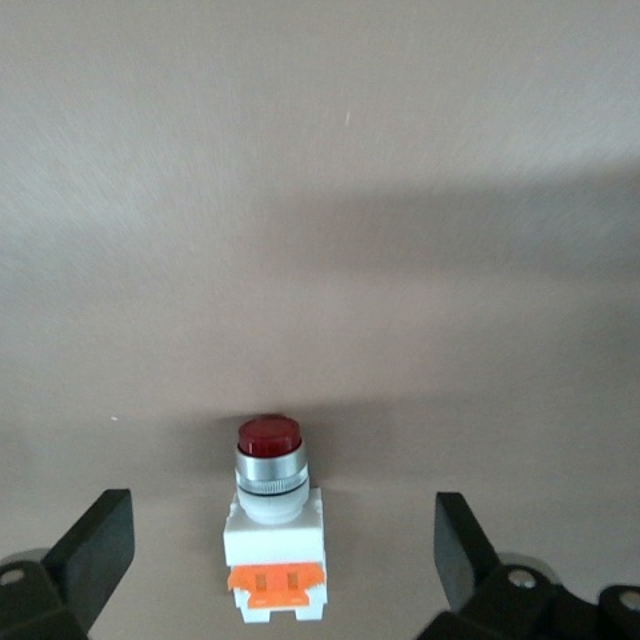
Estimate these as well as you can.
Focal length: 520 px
### Find the red button and give the pixel.
x=274, y=514

